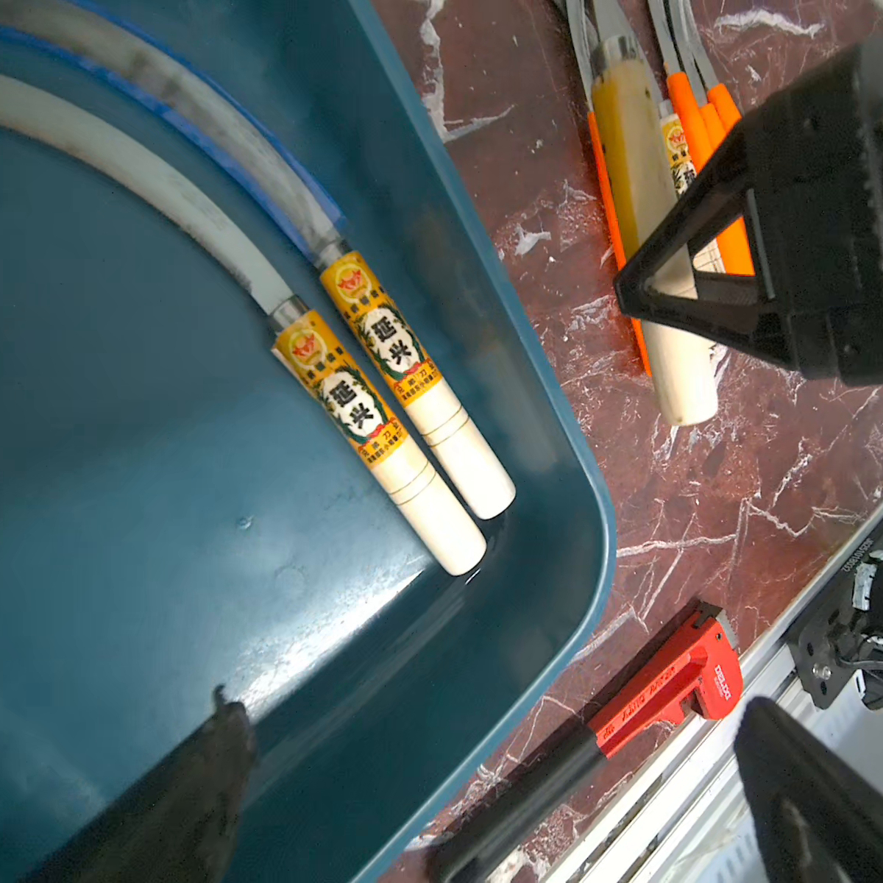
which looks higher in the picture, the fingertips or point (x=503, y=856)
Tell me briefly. The fingertips are higher in the picture.
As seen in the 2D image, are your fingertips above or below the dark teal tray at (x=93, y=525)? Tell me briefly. The fingertips appear below the dark teal tray at (x=93, y=525) in the 2D image.
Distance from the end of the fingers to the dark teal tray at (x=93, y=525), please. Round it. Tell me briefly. The dark teal tray is 7in away.
